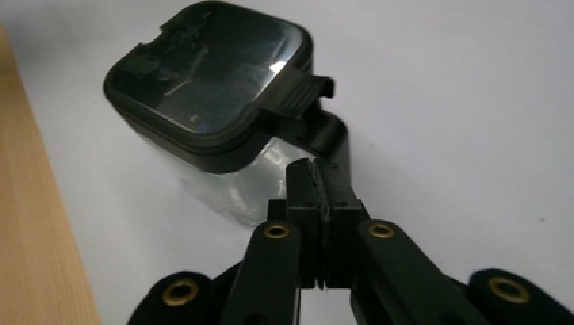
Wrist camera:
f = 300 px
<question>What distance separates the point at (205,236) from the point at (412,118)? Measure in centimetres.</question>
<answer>The distance separating the point at (205,236) and the point at (412,118) is roughly 15.6 centimetres.</answer>
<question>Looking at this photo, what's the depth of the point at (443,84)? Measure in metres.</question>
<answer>The point at (443,84) appears at a camera distance of 0.215 metres.</answer>
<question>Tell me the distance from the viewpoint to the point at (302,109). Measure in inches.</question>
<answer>The depth of the point at (302,109) is 4.1 inches.</answer>
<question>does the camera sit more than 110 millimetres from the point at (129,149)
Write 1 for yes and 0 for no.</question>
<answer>1</answer>
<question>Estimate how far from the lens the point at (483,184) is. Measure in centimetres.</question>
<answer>The range from the camera to the point at (483,184) is 17.3 centimetres.</answer>
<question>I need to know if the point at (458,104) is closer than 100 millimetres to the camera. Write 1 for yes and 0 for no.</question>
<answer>0</answer>
